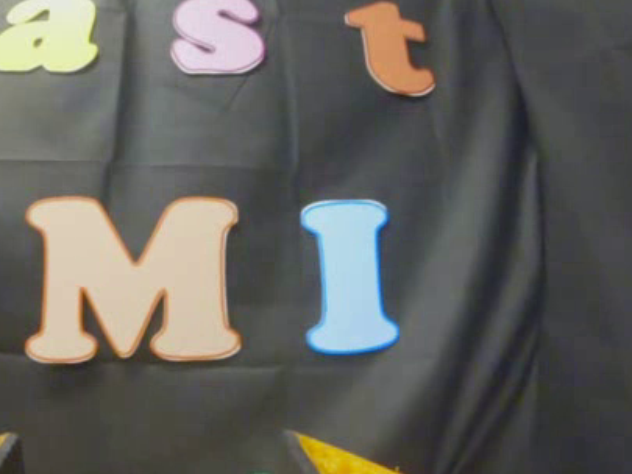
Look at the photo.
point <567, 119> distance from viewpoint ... 94 centimetres
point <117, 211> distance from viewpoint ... 82 centimetres
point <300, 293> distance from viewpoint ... 87 centimetres
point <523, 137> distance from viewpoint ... 102 centimetres
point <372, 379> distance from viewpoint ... 84 centimetres
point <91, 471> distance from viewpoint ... 71 centimetres
